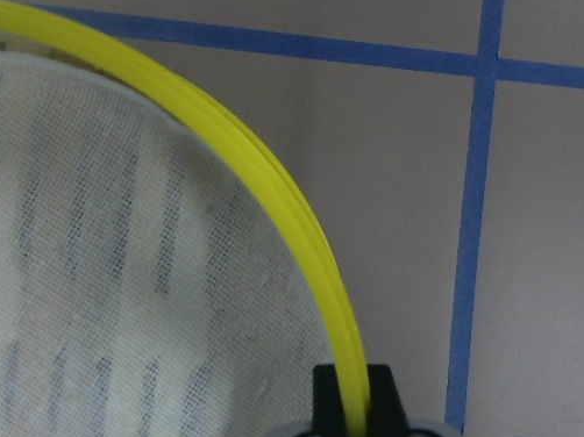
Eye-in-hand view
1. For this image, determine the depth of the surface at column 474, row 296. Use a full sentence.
The range from the camera to the surface at column 474, row 296 is 25.1 centimeters.
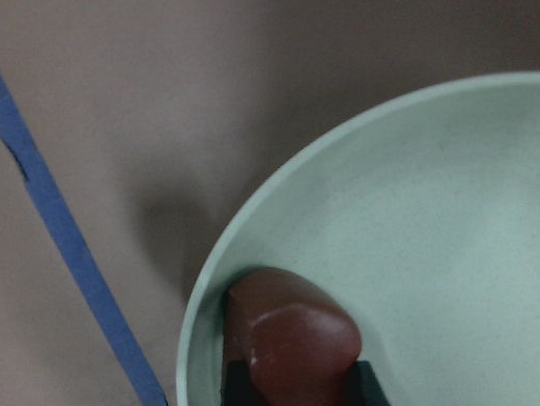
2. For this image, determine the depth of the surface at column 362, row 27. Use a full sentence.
The range from the camera to the surface at column 362, row 27 is 15.0 centimeters.
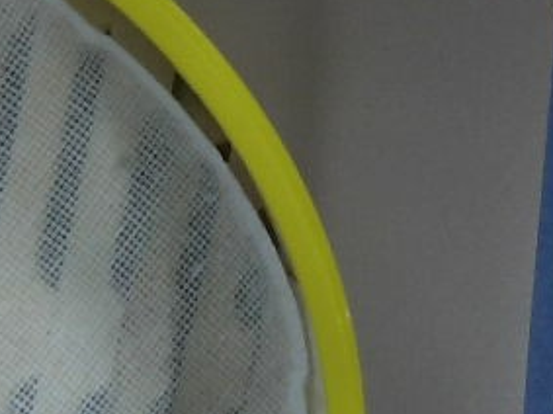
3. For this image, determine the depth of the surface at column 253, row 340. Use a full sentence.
The range from the camera to the surface at column 253, row 340 is 18.7 centimeters.
